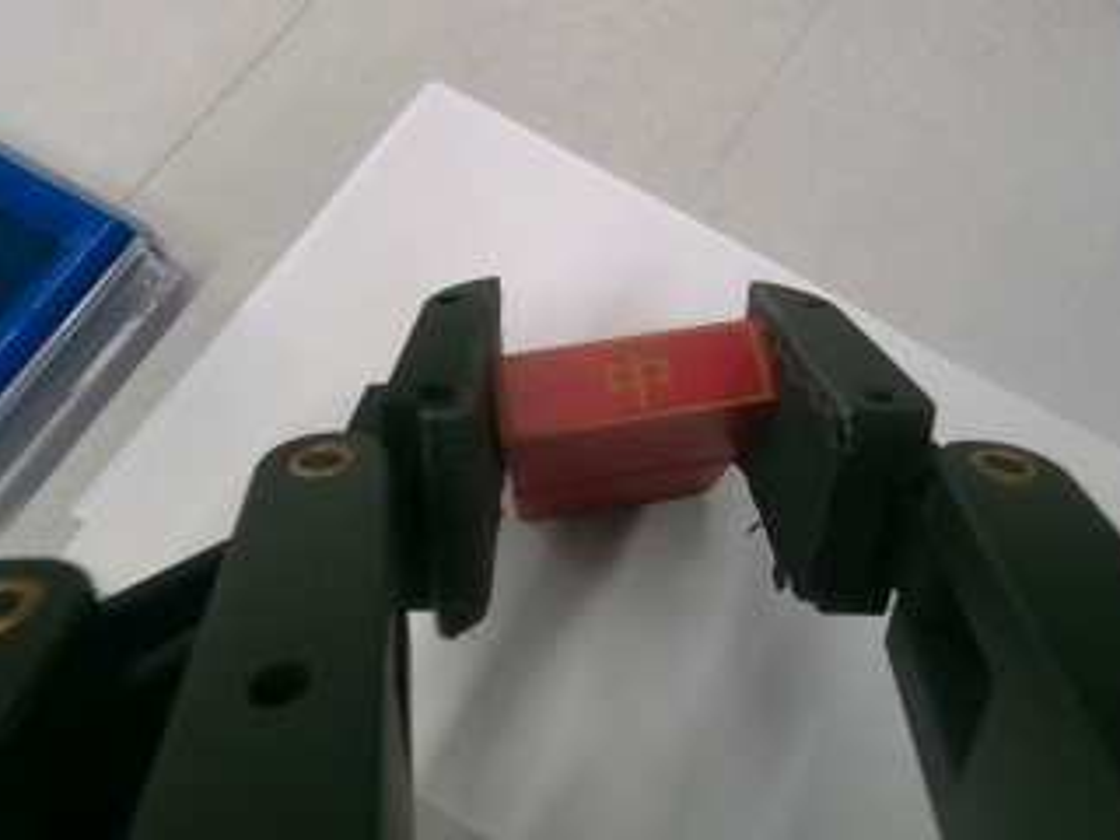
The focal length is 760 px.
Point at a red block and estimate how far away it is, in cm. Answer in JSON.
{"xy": [628, 411], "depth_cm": 9.3}
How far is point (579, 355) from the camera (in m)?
0.095
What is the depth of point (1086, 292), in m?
0.143
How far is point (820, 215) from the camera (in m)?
0.146
